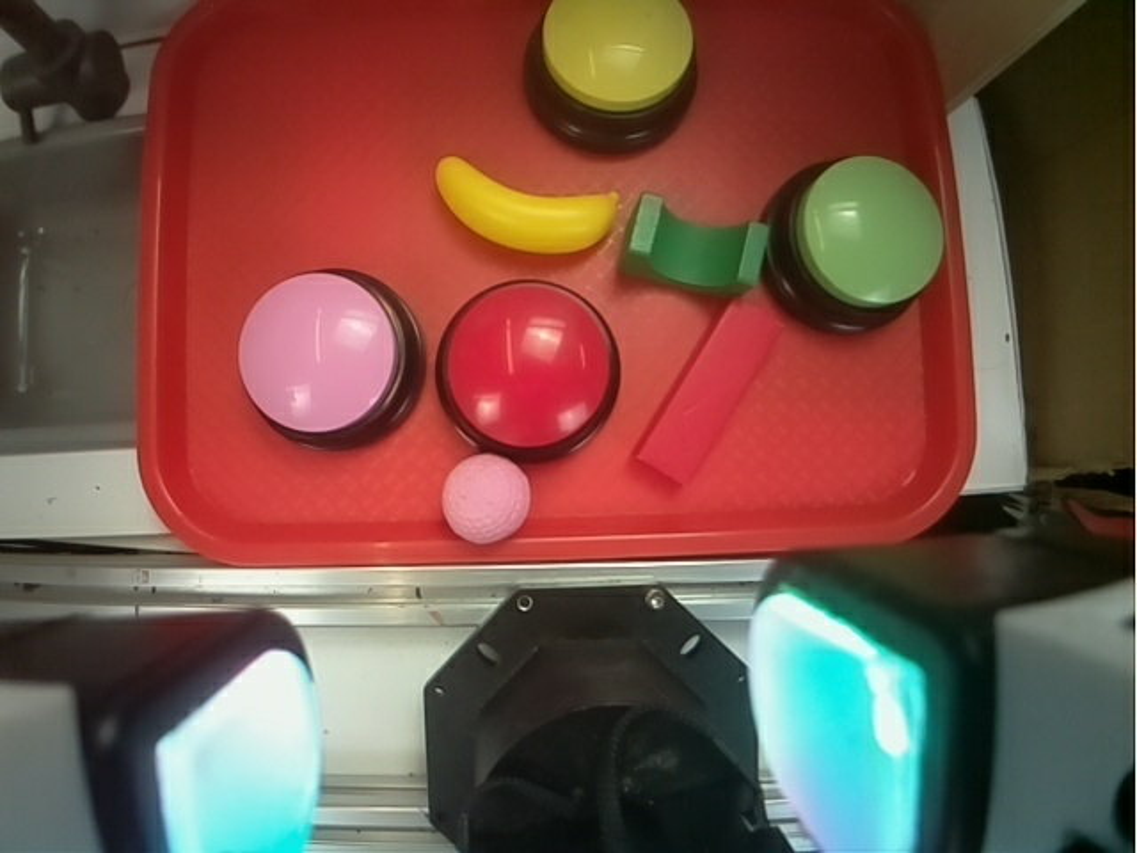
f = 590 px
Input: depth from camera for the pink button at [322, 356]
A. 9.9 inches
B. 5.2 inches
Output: A.
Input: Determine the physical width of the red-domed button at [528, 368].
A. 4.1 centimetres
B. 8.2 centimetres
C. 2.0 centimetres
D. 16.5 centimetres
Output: B.
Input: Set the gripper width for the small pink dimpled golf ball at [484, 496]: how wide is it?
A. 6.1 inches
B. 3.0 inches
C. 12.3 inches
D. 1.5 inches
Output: D.
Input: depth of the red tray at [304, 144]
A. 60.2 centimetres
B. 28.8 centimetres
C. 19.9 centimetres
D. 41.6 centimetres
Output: B.
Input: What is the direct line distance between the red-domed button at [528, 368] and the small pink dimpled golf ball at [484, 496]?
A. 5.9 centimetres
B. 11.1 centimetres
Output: A.
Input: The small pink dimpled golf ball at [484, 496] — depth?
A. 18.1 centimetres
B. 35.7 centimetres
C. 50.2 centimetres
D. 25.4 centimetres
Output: D.
